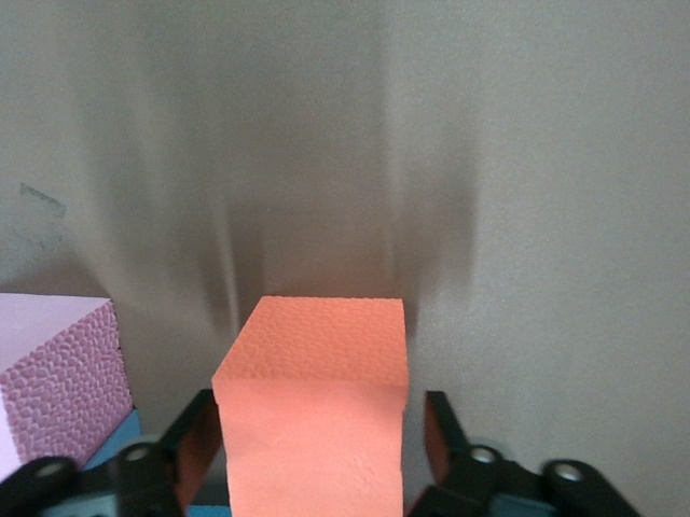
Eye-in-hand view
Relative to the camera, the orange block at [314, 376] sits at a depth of 12.2 cm.
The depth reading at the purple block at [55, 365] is 15.6 cm.
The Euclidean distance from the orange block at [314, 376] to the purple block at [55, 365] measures 10.6 cm.
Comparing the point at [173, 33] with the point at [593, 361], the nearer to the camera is the point at [173, 33].
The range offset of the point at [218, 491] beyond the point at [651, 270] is 5.4 cm.
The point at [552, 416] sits 19.0 cm from the camera.
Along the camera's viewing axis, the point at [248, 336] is 14.4 cm out.
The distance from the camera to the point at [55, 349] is 15.5 cm.
